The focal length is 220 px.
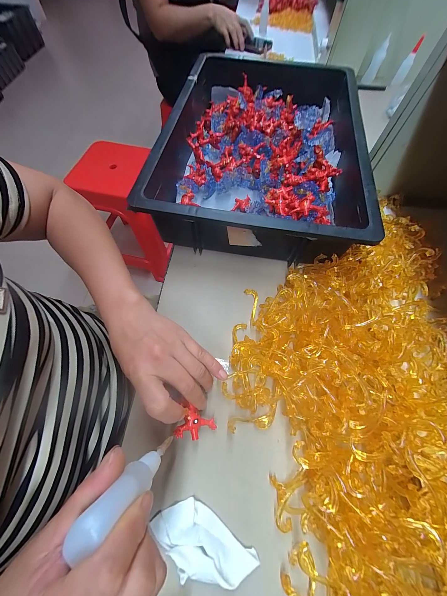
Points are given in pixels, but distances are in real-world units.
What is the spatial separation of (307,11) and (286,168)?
90.6cm

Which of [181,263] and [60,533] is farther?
[181,263]

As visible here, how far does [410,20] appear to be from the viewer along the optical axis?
19.61 inches

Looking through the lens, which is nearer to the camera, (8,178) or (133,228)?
(8,178)

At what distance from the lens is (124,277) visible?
0.26 metres

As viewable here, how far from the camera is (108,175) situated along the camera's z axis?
3.493 ft

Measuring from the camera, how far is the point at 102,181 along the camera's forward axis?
1100mm

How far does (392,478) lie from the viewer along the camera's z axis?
21.3cm

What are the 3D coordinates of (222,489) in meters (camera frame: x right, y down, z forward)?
(-0.001, 0.199, 0.227)

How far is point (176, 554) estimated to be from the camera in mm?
196

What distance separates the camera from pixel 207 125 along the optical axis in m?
0.45

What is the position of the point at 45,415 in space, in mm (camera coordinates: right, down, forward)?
(-172, 113, 211)

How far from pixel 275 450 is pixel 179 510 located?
4.47 inches

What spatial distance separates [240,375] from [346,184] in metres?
0.34

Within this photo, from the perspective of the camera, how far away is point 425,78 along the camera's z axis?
0.838ft

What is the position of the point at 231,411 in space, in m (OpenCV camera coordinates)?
(0.009, 0.134, 0.256)

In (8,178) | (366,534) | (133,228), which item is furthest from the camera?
(133,228)

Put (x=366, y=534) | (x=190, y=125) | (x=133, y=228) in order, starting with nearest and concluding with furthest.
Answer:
1. (x=366, y=534)
2. (x=190, y=125)
3. (x=133, y=228)

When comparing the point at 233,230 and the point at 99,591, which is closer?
the point at 99,591

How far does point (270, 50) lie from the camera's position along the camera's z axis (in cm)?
68.9

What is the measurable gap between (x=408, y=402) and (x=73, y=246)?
0.42 meters

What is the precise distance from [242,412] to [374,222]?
0.28 metres

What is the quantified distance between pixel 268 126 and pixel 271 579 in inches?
24.20
